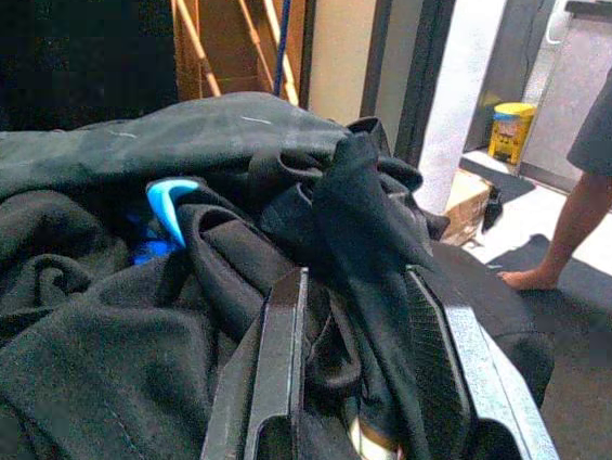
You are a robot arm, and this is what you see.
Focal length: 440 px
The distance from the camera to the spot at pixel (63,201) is 18 centimetres.
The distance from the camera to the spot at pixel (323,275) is 18 centimetres.
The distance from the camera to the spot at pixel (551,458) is 6 centimetres.
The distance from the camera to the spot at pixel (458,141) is 110 centimetres.
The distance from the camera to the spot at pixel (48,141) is 21 centimetres.
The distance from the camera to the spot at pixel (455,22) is 90 centimetres.
